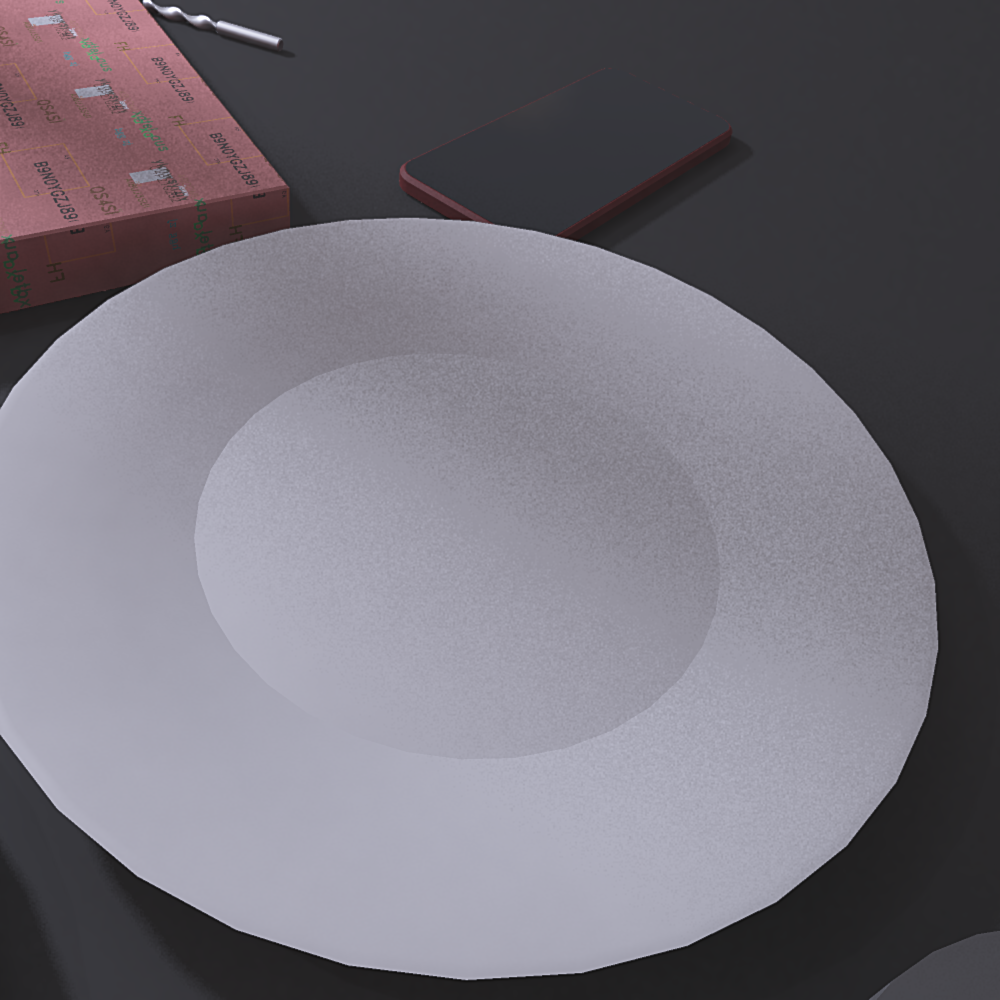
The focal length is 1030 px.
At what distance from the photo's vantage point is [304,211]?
1.262 ft

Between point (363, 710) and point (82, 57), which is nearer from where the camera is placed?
point (363, 710)

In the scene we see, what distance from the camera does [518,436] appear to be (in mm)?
313

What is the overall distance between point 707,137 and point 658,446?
196 millimetres

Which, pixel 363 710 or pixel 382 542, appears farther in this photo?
pixel 382 542

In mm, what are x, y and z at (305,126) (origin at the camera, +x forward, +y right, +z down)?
(426, -80, -154)

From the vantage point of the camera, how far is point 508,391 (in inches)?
12.82

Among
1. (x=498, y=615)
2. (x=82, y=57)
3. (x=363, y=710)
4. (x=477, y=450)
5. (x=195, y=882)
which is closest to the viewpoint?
(x=195, y=882)

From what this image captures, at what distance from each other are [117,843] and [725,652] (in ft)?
0.49

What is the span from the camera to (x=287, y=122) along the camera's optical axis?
0.43 m

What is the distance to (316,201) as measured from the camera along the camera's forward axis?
390 mm

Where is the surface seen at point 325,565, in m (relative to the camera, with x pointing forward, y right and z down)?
(0.270, -0.046, 0.017)

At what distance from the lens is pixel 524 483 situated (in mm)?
300

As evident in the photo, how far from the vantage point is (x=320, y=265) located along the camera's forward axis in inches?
13.30

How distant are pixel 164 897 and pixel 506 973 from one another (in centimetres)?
7.3

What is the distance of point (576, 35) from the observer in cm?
52.0

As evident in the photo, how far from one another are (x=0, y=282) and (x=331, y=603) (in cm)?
15.4
